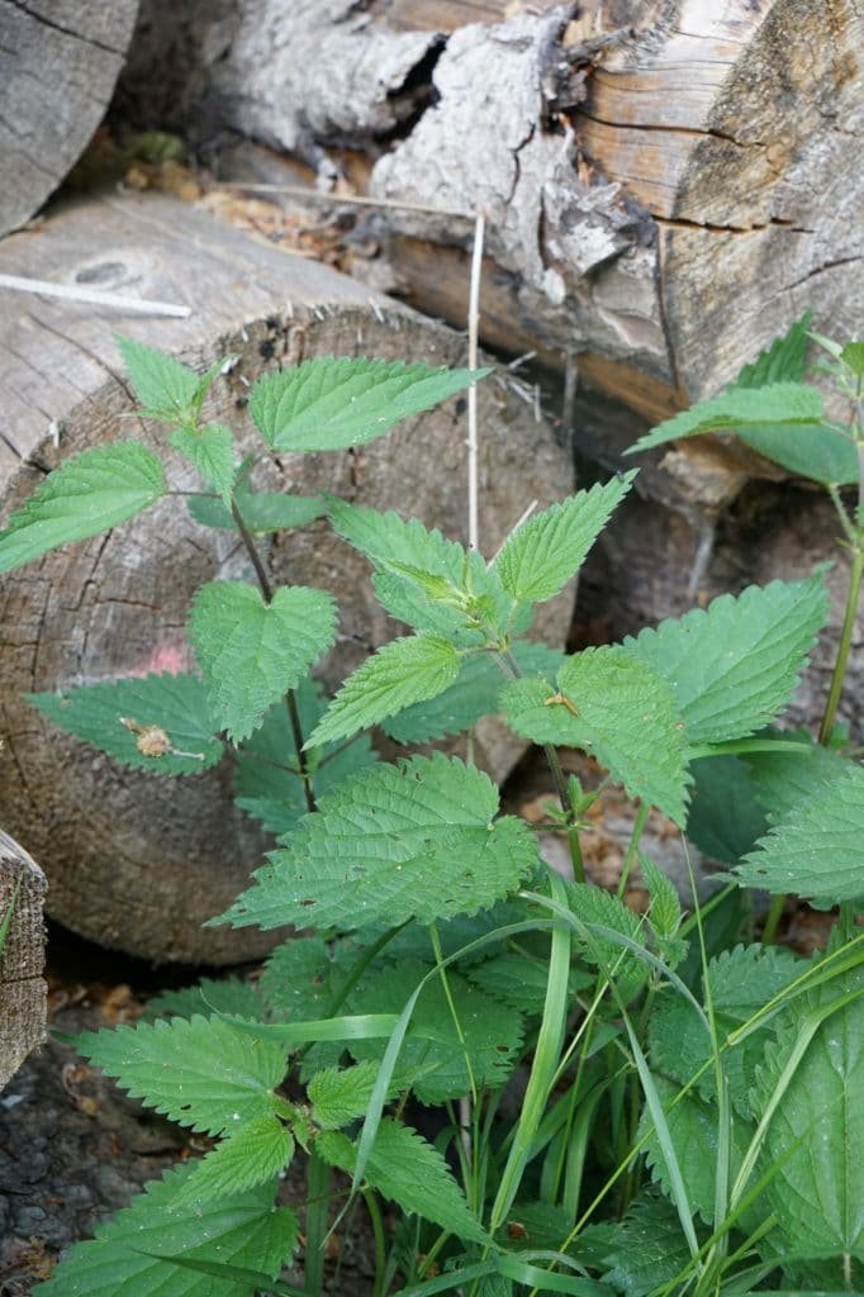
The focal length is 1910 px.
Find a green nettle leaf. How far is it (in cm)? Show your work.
Location: (394, 853)
Endpoints: (221, 920), (525, 823)
Size in pixels = sqrt((525 - 221)^2 + (920 - 823)^2) = 319 px
Real size: about 8.5 cm
Depth = focal length * real size / size in pixels = 1910 * 8.5 / 319 = 50.9 cm
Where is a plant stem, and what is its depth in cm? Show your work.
Location: (290, 692)
Endpoints: (233, 499), (314, 808)
Size in pixels = sqrt((314 - 233)^2 + (808 - 499)^2) = 319 px
Real size: about 9.8 cm
Depth = focal length * real size / size in pixels = 1910 * 9.8 / 319 = 58.7 cm
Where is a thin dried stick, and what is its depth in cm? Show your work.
Location: (474, 388)
Endpoints: (474, 549), (479, 212)
Size in pixels = sqrt((479 - 474)^2 + (549 - 212)^2) = 337 px
Real size: about 12.0 cm
Depth = focal length * real size / size in pixels = 1910 * 12.0 / 337 = 68.0 cm
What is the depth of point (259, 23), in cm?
82.0
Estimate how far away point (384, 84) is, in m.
0.714
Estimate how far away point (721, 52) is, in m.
0.593
